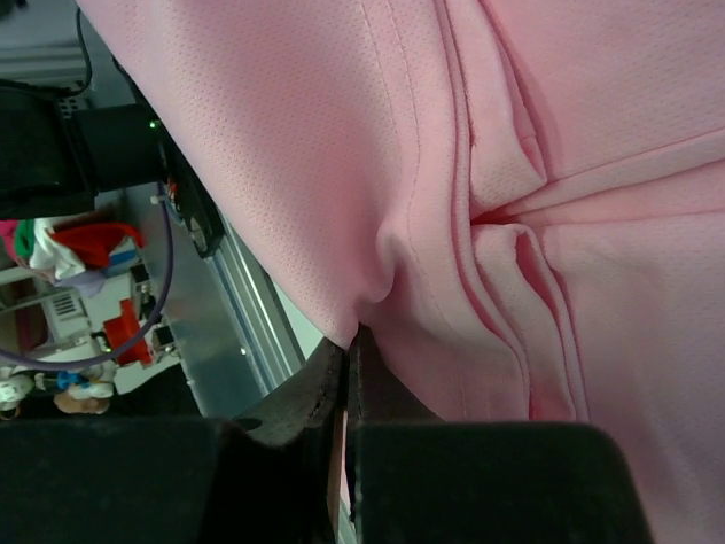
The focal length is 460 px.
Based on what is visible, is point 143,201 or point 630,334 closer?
point 630,334

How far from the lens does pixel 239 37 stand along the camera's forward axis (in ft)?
0.36

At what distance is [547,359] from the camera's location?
4.70 inches

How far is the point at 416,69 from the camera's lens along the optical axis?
0.11m

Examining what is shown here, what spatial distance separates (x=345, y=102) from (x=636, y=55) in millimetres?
67

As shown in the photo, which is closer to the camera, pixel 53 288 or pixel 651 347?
pixel 651 347

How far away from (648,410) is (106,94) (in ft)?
2.07

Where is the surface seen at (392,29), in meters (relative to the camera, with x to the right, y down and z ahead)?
(0.008, -0.060, 0.112)

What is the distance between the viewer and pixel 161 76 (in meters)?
0.11

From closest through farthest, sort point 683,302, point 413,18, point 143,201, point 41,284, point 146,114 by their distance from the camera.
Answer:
point 683,302, point 413,18, point 146,114, point 143,201, point 41,284

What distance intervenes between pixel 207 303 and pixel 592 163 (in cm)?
44.1

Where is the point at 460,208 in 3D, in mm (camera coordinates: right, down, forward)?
(24, -16, 113)

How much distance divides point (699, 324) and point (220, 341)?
44.8cm

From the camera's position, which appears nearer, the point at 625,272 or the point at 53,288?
the point at 625,272

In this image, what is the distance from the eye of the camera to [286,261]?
0.12 meters

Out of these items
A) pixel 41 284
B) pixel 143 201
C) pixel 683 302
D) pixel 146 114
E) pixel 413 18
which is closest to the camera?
pixel 683 302

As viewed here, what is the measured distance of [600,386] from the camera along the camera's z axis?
112 mm

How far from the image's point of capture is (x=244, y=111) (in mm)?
113

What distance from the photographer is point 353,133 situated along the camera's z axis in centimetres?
12.4

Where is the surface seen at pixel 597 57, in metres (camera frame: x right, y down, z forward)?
(0.046, -0.042, 0.087)

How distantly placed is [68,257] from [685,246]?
79.6cm

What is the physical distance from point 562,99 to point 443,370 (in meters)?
0.08

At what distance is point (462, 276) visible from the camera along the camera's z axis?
118mm
